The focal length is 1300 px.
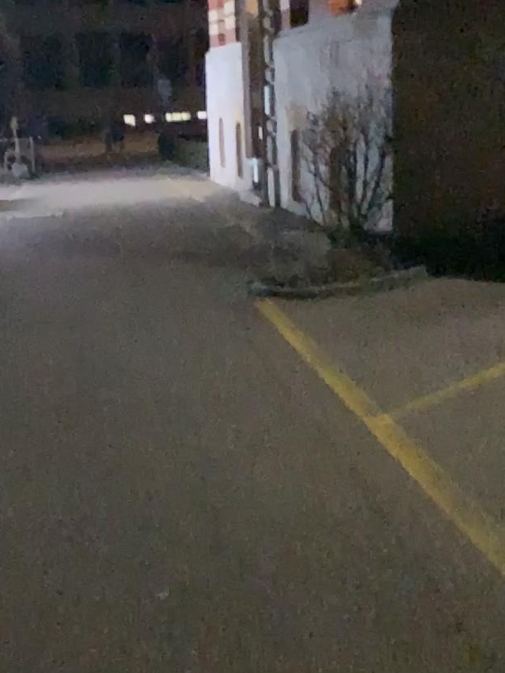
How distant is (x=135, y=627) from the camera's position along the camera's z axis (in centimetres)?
397

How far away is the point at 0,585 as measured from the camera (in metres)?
4.41

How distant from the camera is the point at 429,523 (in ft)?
15.6

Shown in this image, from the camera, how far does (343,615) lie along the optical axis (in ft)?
13.0
